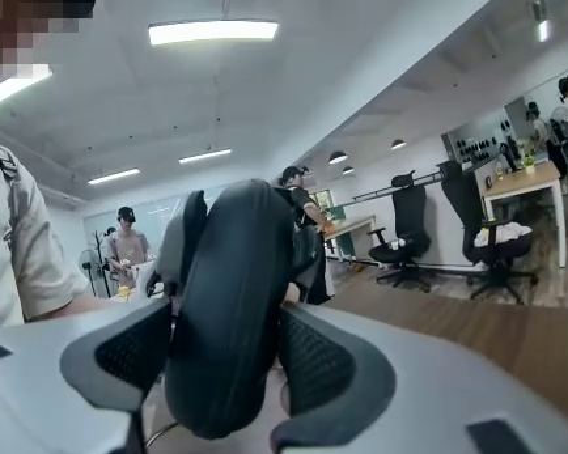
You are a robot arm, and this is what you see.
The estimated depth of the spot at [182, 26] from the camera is 98.7 centimetres.
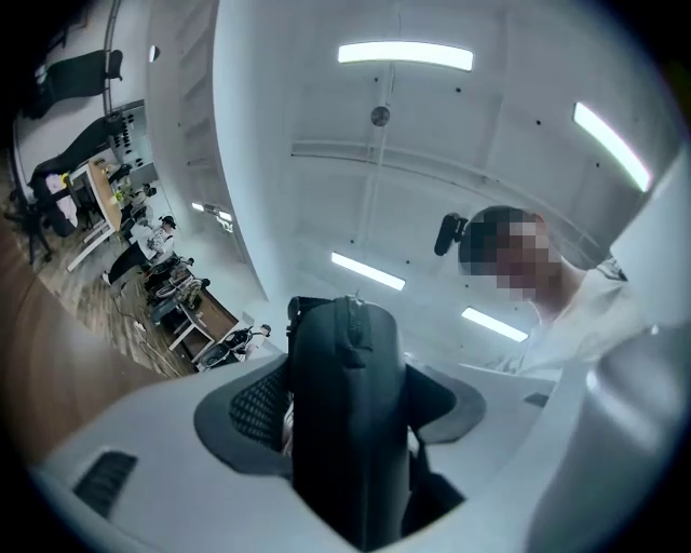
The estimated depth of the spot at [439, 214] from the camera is 197.4 centimetres.
